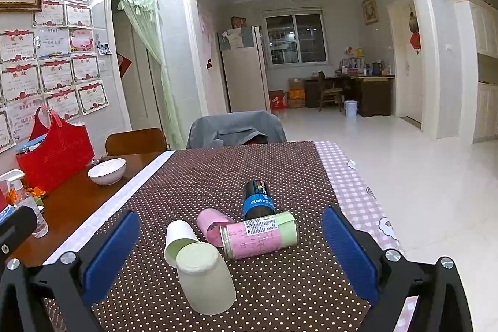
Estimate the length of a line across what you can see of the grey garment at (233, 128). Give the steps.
True size ≈ 48.8 cm
Opposite edges: (189, 132), (281, 125)
Size in the image = sqrt((281 - 189)^2 + (132 - 125)^2) = 92 px
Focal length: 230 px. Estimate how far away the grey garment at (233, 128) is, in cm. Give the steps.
Depth = focal length * true size / size in the image = 230 * 48.8 / 92 = 122.0 cm
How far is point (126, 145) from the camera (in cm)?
121.7
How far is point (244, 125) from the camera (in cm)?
117.2
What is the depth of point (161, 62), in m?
2.325
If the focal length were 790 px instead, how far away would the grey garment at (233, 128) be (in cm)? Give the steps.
Depth = focal length * true size / size in the image = 790 * 48.8 / 92 = 419.0 cm
